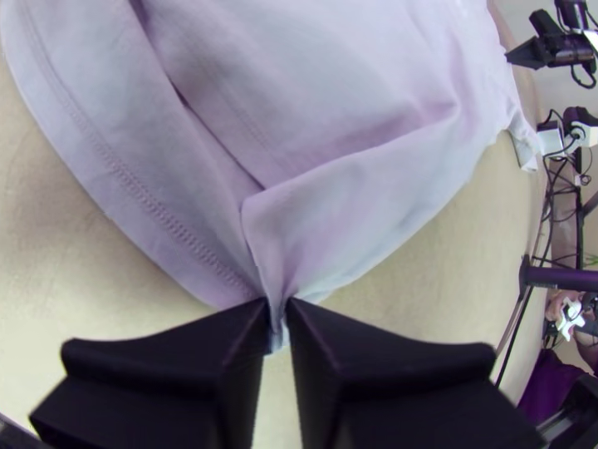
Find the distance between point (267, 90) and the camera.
~4.5 in
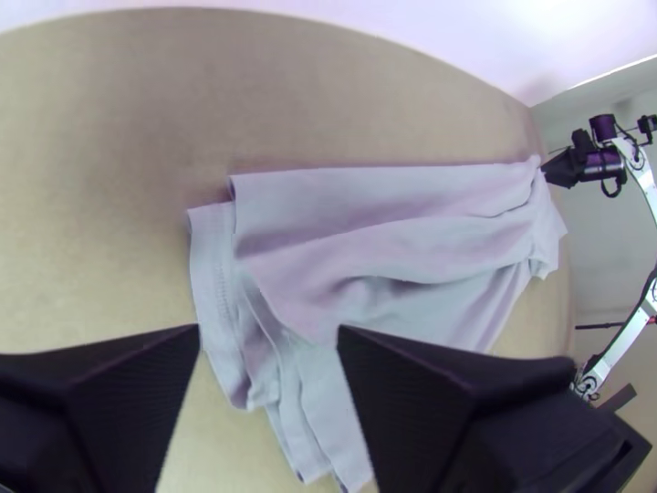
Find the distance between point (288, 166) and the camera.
~7.8 in
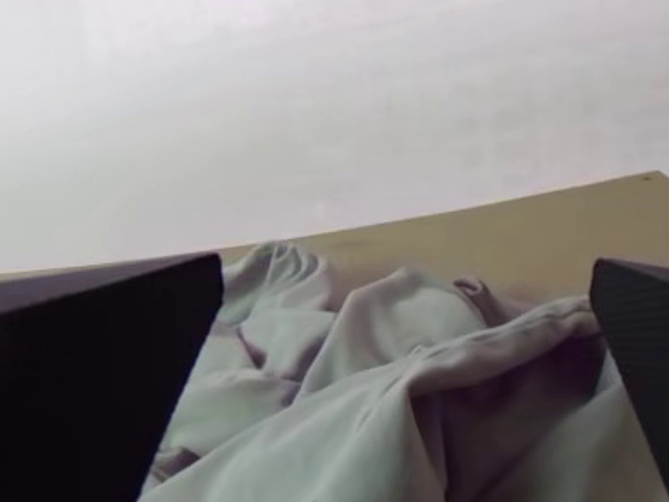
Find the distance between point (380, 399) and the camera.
~6.8 in
